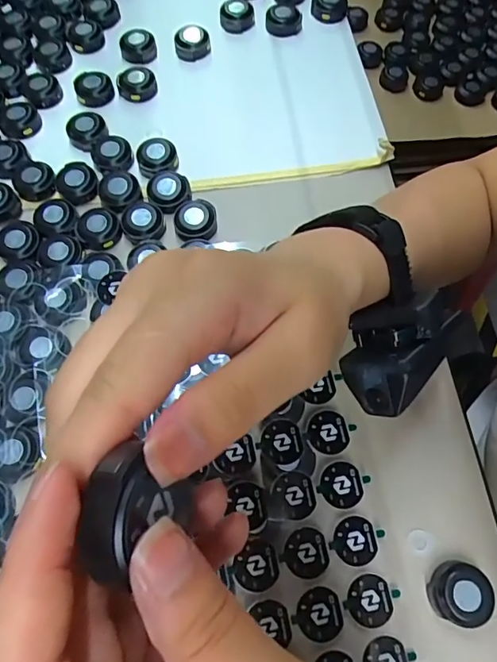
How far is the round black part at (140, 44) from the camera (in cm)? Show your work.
Edges: (119, 46), (156, 46)
True size ~ 3.1 cm
Size in the image = 156 - 119 = 37 px
Focal length ~ 460 px
Depth = focal length * true size / size in the image = 460 * 3.1 / 37 = 38.5 cm
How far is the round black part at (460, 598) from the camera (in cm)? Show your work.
Edges: (427, 594), (494, 594)
True size ~ 3.5 cm
Size in the image = 494 - 427 = 67 px
Depth = focal length * true size / size in the image = 460 * 3.5 / 67 = 24.0 cm
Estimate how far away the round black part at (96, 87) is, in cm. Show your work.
Edges: (74, 89), (114, 89)
True size ~ 3.2 cm
Size in the image = 114 - 74 = 40 px
Depth = focal length * true size / size in the image = 460 * 3.2 / 40 = 36.8 cm
